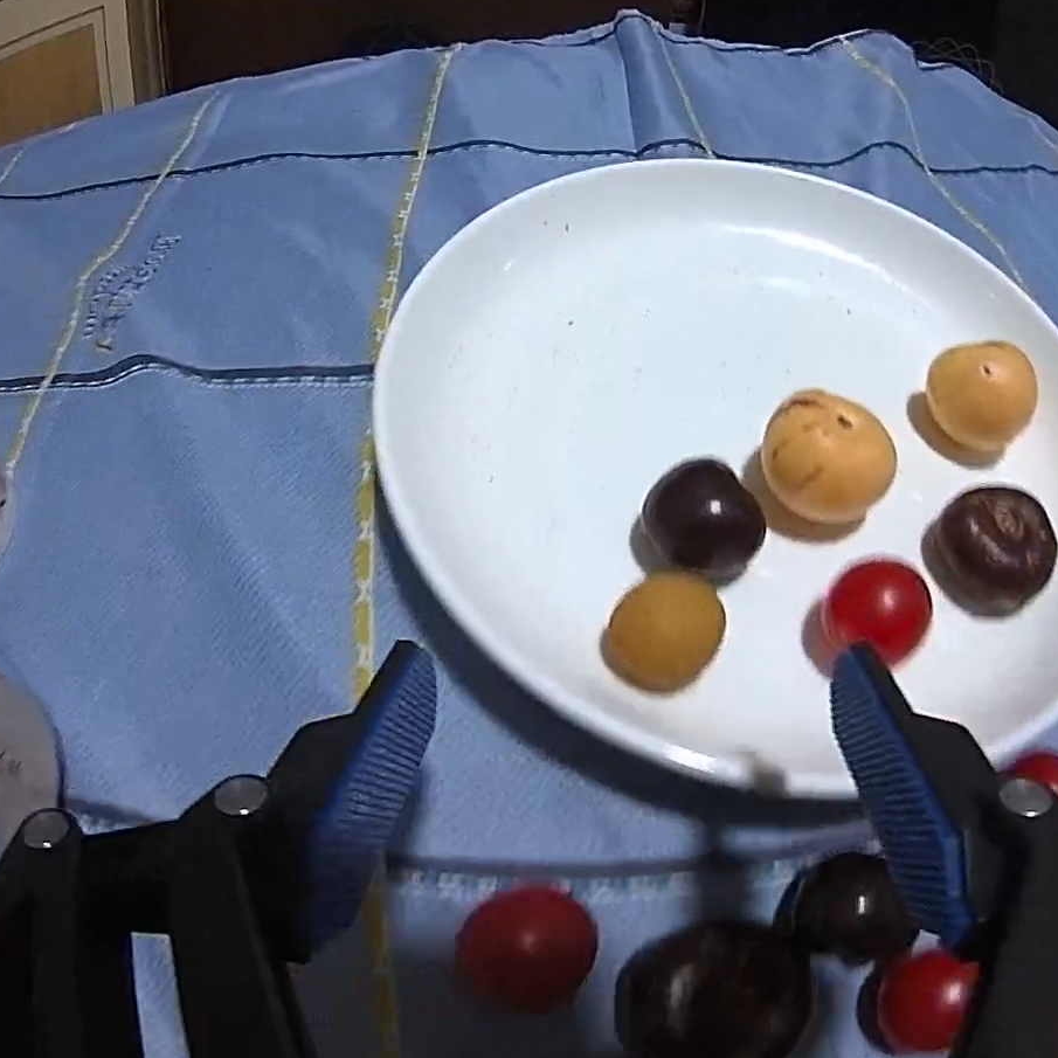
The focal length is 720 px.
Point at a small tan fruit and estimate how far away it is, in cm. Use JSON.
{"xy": [663, 629], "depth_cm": 16.7}
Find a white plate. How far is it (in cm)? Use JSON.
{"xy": [550, 360], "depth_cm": 24.8}
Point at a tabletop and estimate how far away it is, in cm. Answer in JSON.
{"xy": [199, 430], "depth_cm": 21.9}
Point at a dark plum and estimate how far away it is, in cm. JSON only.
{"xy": [704, 518], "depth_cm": 18.6}
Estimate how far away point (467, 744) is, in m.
0.172
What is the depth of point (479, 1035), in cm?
12.9
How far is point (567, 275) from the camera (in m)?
0.267
